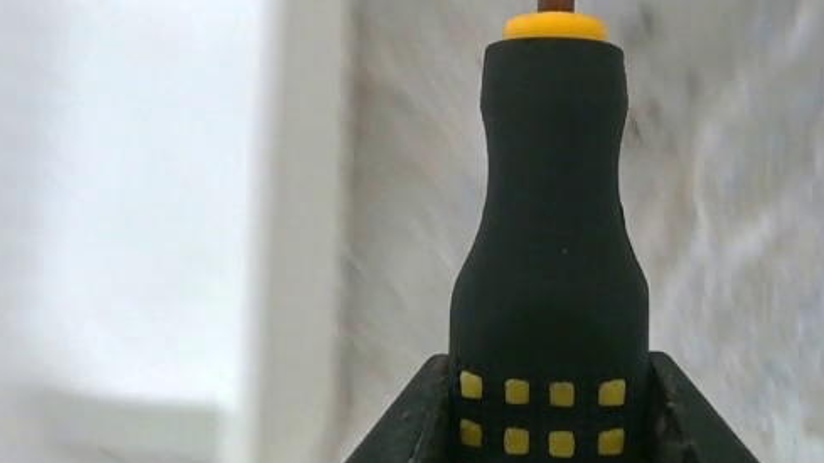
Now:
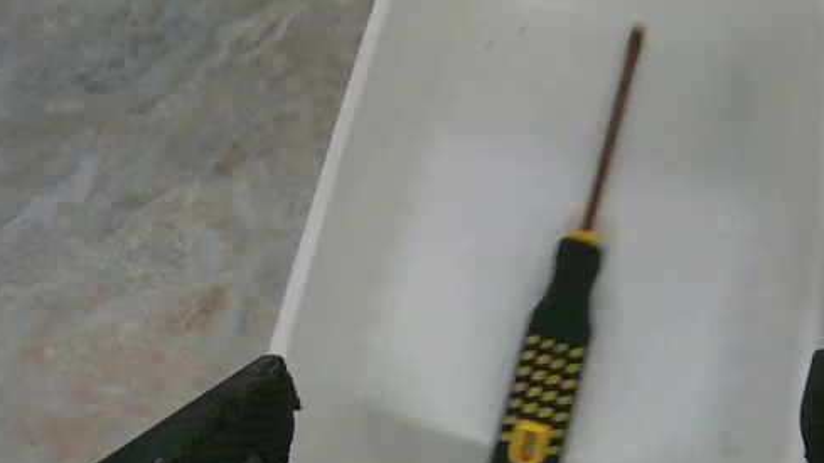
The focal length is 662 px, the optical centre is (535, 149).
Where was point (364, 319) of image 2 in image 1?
[7, 305]
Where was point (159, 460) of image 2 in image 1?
on the gripper
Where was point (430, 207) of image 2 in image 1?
[64, 179]
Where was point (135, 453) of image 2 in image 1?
on the gripper
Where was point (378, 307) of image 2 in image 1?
[26, 290]
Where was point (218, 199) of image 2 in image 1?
out of view
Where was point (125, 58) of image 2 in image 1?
out of view
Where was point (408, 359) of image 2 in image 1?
[61, 334]
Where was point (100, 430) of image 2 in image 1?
out of view
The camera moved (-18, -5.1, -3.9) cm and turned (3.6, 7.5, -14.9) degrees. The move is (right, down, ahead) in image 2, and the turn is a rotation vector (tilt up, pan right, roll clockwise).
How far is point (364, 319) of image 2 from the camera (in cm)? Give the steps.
Match in image 1: (7, 305)
Lens distortion: small
With the camera's turn undone = (7, 305) rotated by (-3.6, -7.5, 14.9) degrees = (-192, 198)
Shift in x = -192 - 364 = -556 px
Pixels from centre = -192 - 535 = -727 px
Depth = (focal length · move right - pixels from centre · move ahead) / shift = (662 · (-18) - (-727) · (-3.9)) / (-556) = (-11916 - 2835.3) / (-556) = -14751.3 / (-556) = 26.5 cm
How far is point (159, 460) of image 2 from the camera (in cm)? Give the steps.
Match in image 1: it moves with the camera, so can't triangulate
Depth by eye ≈ 6.4 cm
